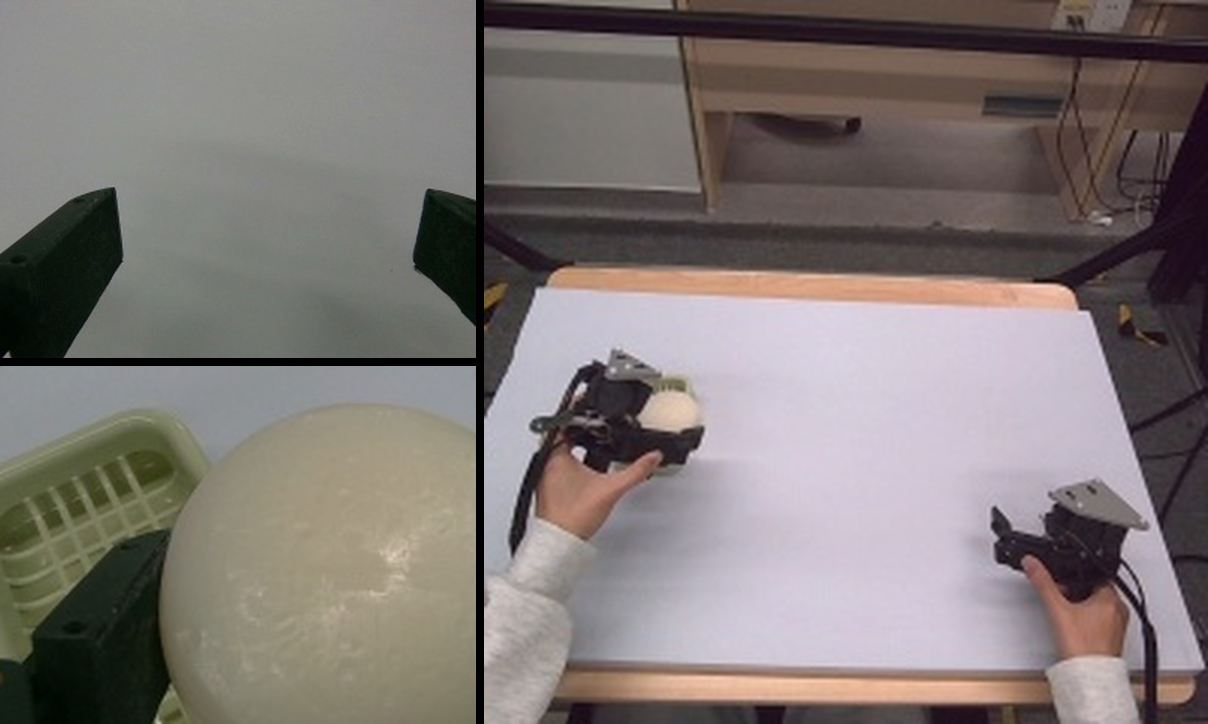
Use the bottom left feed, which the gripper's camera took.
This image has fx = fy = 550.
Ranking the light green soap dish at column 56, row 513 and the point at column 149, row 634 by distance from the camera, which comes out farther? the light green soap dish at column 56, row 513
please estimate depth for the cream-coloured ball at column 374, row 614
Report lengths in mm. around 67 millimeters
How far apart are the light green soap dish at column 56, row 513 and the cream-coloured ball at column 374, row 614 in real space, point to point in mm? around 156 millimeters
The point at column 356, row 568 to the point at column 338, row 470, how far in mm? around 15 millimeters
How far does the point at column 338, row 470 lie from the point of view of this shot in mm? around 76 millimeters
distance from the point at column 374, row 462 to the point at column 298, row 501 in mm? around 12 millimeters
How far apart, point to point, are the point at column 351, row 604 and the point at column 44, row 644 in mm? around 38 millimeters
